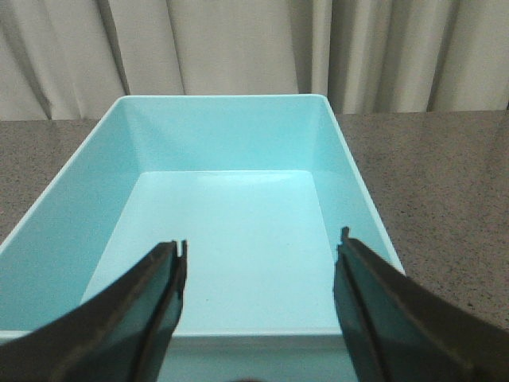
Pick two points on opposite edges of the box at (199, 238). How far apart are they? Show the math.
Actual span ≈ 23.9 cm
Edges: (7, 238), (388, 238)
Span in pixels = 388 - 7 = 381 px
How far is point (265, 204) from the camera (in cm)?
43.9
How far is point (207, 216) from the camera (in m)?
0.42
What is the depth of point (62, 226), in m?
0.31
